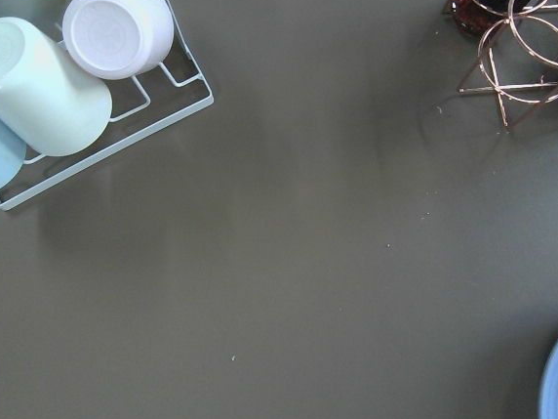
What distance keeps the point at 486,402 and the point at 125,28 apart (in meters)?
0.401

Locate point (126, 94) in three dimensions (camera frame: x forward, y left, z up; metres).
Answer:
(0.442, 0.148, 0.112)

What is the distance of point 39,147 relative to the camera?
0.316 m

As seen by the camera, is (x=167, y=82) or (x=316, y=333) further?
(x=167, y=82)

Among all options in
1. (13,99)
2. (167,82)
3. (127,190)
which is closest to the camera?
(13,99)

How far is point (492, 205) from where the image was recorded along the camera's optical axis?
0.432 m

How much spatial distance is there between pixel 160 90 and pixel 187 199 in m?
0.115

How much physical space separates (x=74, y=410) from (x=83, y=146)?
21.7cm

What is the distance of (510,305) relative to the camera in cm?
40.9

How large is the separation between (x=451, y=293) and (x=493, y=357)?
0.212 feet

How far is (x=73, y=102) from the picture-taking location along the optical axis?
0.987 ft

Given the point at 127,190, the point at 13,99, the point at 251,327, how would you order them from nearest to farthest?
the point at 13,99
the point at 251,327
the point at 127,190

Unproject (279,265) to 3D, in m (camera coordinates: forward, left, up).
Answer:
(0.409, 0.000, -0.050)

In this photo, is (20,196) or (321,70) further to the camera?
(321,70)

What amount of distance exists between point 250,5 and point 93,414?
41.3cm

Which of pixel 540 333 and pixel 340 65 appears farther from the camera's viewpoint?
pixel 340 65

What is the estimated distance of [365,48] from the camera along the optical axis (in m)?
0.467

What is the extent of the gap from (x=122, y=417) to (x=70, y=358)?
65mm

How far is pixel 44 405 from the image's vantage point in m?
0.373

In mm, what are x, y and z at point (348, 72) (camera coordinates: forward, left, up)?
(460, -71, 139)

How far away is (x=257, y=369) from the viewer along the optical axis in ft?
1.269

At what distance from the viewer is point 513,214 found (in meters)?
0.431

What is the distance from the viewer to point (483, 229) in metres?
0.426
